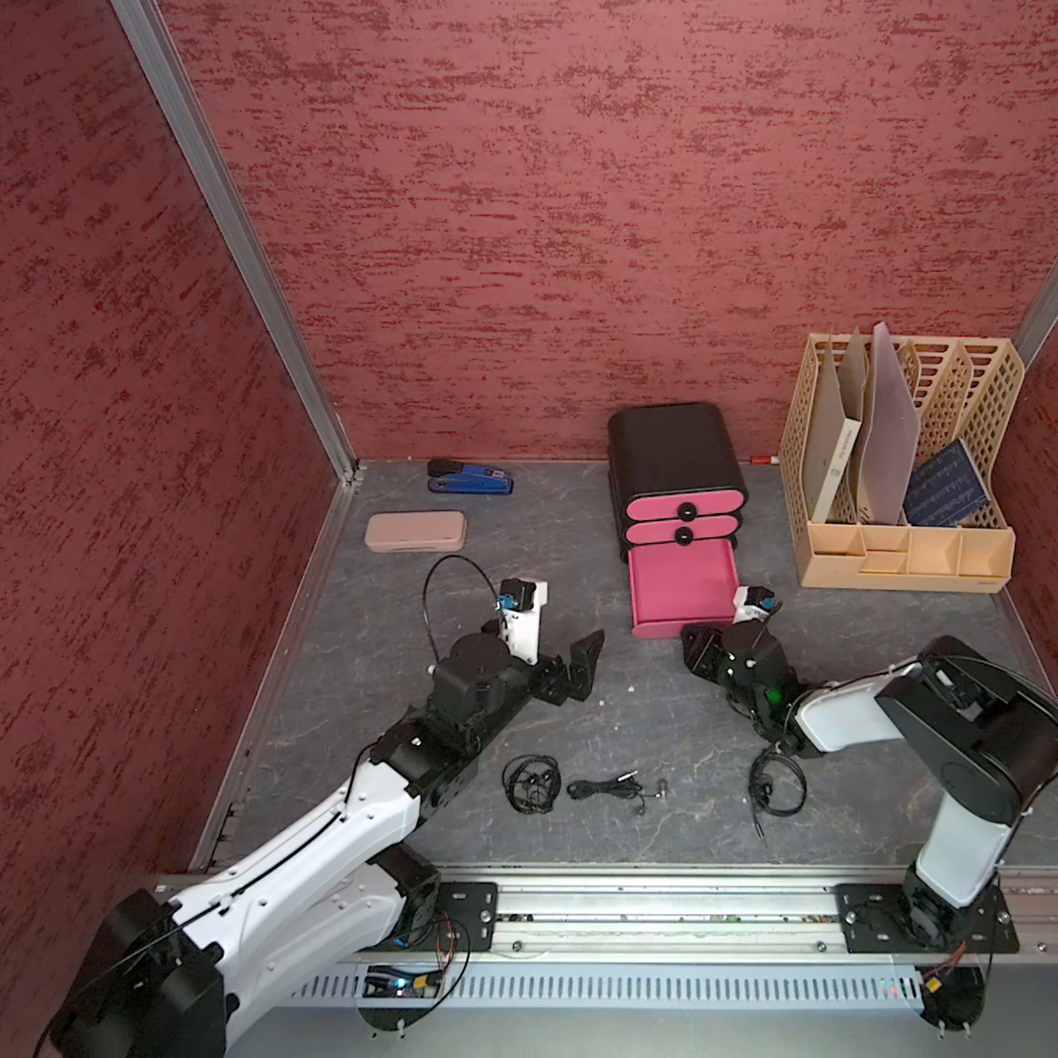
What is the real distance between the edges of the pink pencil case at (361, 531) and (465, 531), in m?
0.179
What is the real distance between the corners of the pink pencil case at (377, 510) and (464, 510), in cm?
15.5
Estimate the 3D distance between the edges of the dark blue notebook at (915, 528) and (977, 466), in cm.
13.2
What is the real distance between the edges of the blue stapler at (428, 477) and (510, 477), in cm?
15.3
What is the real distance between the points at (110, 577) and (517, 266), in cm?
65.2
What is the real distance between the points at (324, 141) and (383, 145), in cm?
7.6
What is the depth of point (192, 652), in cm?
83.0
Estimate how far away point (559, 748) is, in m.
0.888
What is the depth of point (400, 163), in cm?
84.6
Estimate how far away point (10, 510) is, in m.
0.583
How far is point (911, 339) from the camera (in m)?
1.050
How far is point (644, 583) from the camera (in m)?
1.039
